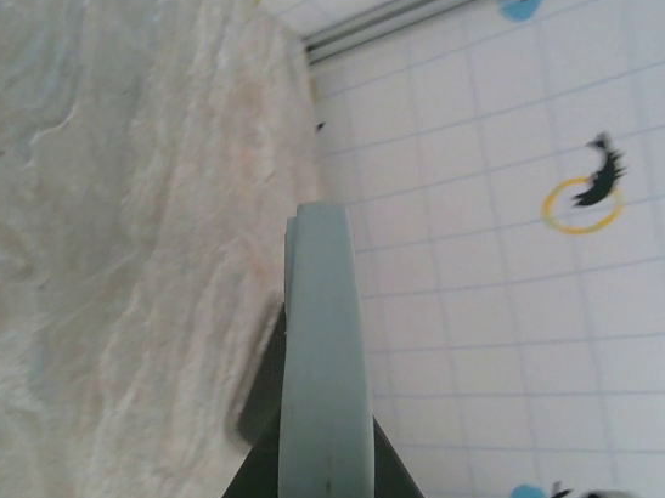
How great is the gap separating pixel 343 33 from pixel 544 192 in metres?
0.340

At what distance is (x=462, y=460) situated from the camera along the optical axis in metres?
0.634

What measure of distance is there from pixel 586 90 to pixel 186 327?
1.690ft

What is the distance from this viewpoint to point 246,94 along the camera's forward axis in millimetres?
500

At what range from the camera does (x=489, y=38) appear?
60.9 centimetres

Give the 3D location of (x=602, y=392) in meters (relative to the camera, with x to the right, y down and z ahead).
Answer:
(0.318, 0.170, 0.564)

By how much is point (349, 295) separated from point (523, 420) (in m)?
0.610

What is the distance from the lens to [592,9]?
0.560 metres

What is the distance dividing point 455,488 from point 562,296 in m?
0.296

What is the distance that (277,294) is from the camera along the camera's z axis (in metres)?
0.491

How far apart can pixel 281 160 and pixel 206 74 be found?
0.132 m

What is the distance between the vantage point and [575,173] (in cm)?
57.1

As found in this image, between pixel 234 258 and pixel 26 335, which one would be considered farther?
pixel 234 258

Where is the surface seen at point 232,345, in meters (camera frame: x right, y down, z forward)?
(-0.088, 0.085, 0.415)

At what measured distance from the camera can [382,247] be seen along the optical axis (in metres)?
0.677

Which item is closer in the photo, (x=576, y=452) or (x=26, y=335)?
(x=26, y=335)

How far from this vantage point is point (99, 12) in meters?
0.343

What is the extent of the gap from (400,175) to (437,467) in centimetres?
40.5

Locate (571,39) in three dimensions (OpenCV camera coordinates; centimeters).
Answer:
(27.9, -24.4, 57.0)

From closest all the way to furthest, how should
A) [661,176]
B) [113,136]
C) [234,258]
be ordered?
[113,136]
[234,258]
[661,176]

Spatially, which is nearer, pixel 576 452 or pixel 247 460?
pixel 247 460

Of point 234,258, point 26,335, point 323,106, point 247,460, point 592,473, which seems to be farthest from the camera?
point 323,106

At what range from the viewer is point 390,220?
670 millimetres
